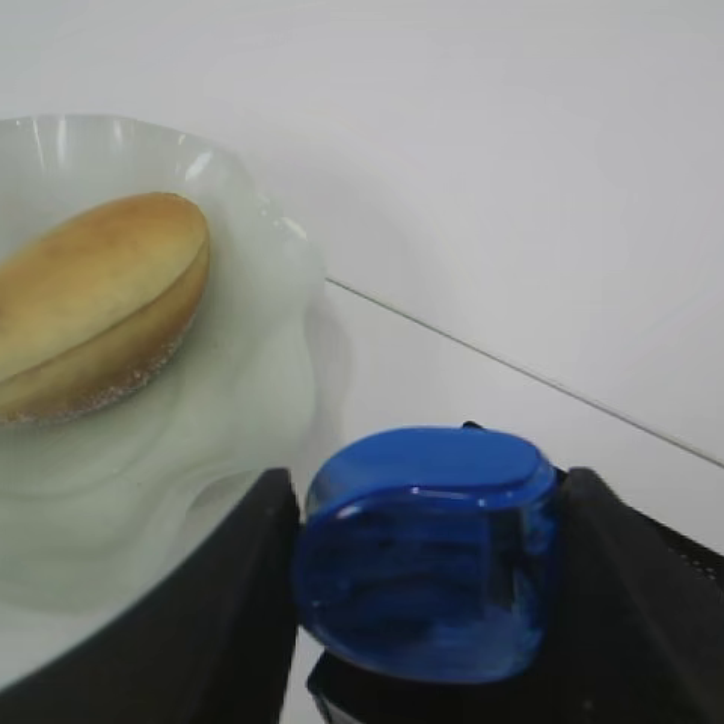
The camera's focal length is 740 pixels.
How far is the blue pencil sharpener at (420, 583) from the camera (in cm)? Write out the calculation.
True size ≈ 3.9 cm
Edges: (410, 679), (438, 427)
Apparent size = √((438 - 410)² + (679 - 427)²) = 254 px
Distance from the camera = focal length × true size / apparent size = 740 × 3.9 / 254 = 11.4 cm
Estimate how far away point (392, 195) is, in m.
0.387
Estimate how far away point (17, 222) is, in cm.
33.2
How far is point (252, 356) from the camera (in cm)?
30.1
